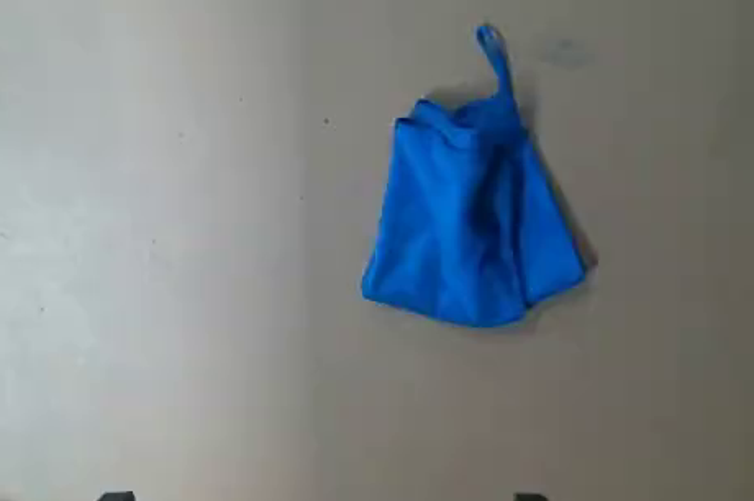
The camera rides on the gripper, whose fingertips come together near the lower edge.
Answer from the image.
Query: What's the horizontal offset of the dishcloth near (x=469, y=218) from the tool tip in this view? Round it.
Result: 8 cm to the right
Query: How far up or down in the gripper frame must the TCP shift to be aligned with the dishcloth near (x=469, y=218)? Round it.
Result: 6 cm up
Query: how far ahead of the gripper tips is the dishcloth near (x=469, y=218) along its axis
Round it.
Result: 28 cm
